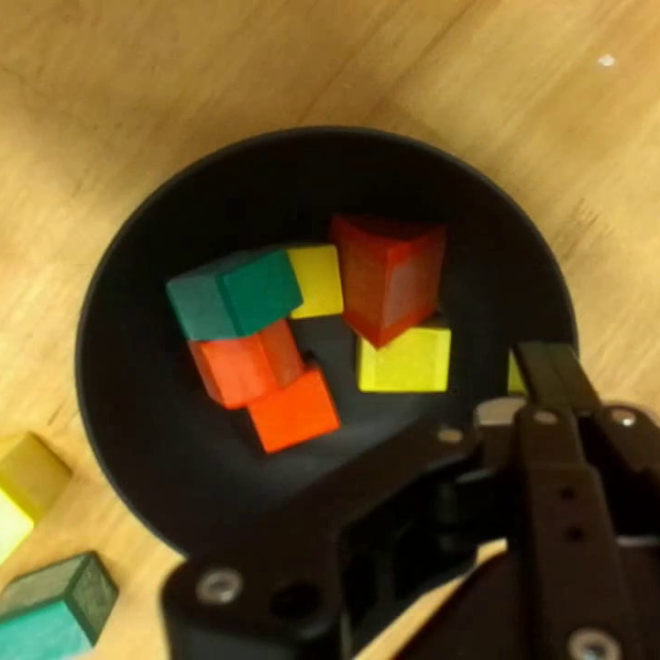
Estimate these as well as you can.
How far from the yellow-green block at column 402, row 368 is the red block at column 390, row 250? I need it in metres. Approximately 0.058 metres.
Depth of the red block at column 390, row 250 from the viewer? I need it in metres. The depth is 0.238 metres.
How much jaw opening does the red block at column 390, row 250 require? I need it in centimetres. About 3.9 centimetres.
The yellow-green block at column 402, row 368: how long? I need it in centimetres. I'd say 3.7 centimetres.
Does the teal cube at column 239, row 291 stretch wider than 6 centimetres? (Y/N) N
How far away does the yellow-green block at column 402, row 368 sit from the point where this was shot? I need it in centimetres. The yellow-green block at column 402, row 368 sits about 27.7 centimetres away.
